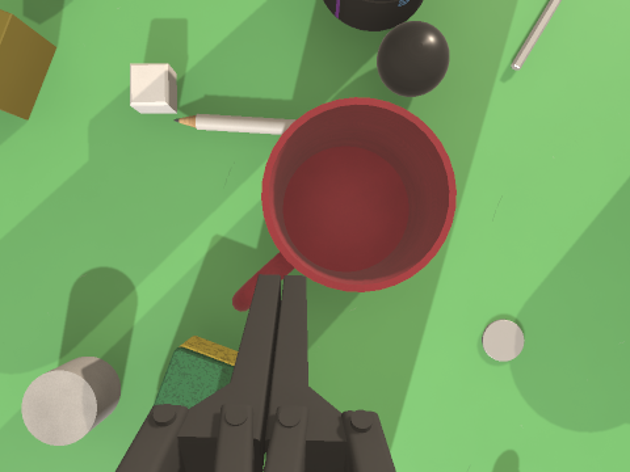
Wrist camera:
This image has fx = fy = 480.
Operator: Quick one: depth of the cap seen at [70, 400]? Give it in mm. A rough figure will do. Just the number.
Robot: 252
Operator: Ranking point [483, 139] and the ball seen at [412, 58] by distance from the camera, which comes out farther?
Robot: point [483, 139]
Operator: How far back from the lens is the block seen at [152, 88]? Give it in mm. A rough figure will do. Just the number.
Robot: 267
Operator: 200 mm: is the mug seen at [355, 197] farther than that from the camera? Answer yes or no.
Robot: Yes
